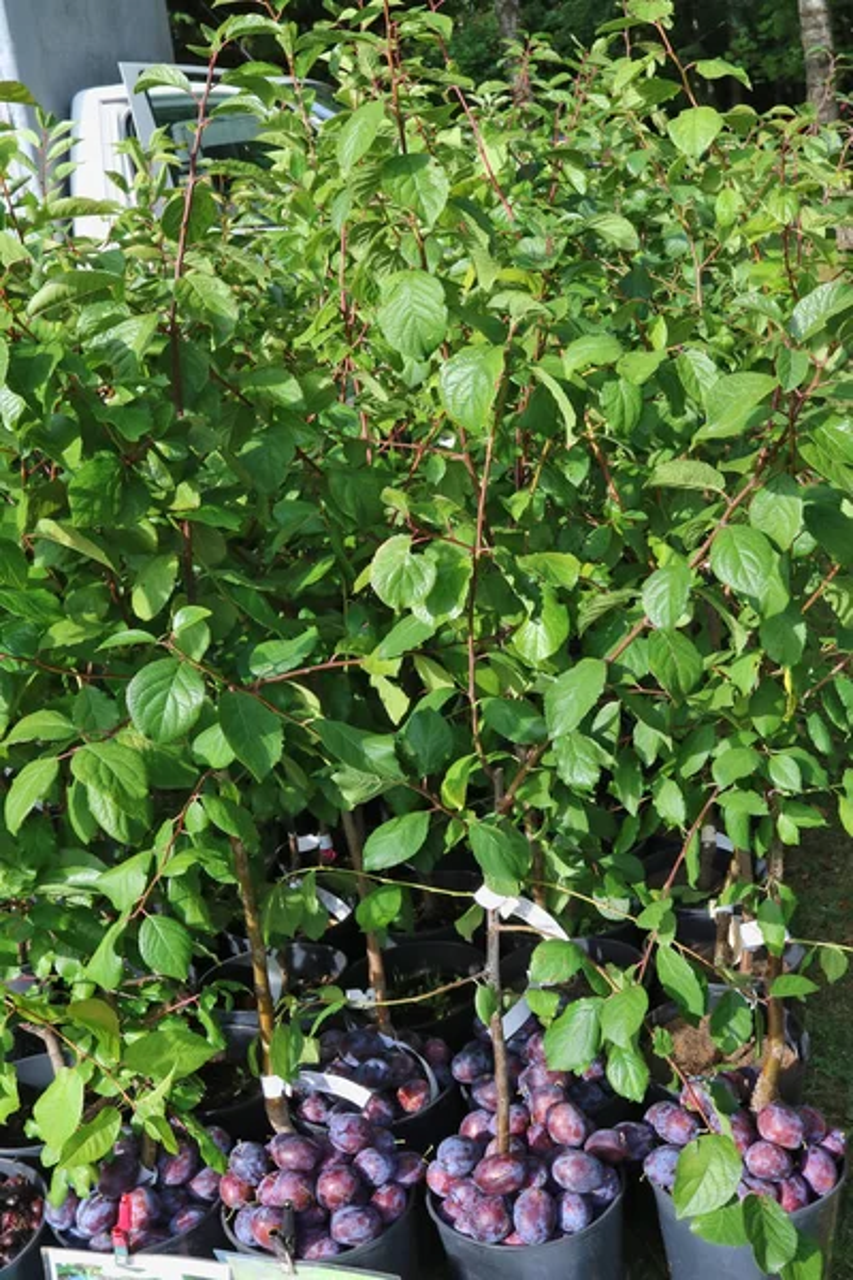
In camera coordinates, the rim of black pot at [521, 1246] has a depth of 2.5 meters.
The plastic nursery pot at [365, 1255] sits 2.5 meters from the camera.
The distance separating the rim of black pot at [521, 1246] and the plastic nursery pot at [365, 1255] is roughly 0.2 meters.
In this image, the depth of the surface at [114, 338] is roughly 2.1 meters.
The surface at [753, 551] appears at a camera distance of 2.0 meters.
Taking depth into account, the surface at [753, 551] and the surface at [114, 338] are 0.7 meters apart.
